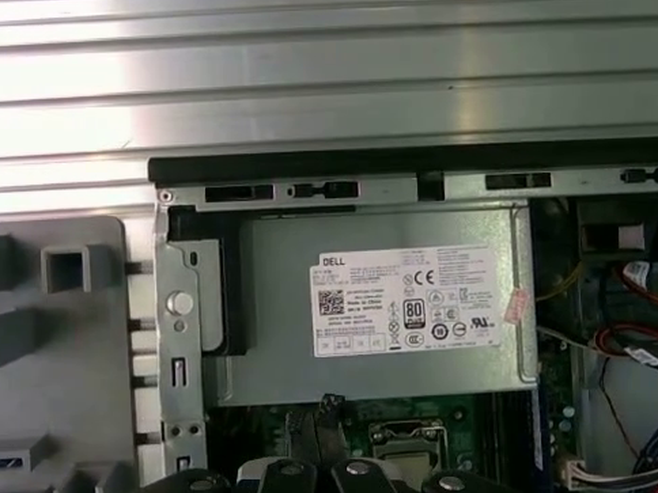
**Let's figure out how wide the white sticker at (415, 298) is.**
4 cm

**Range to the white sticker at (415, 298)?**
22 cm

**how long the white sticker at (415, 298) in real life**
8 cm

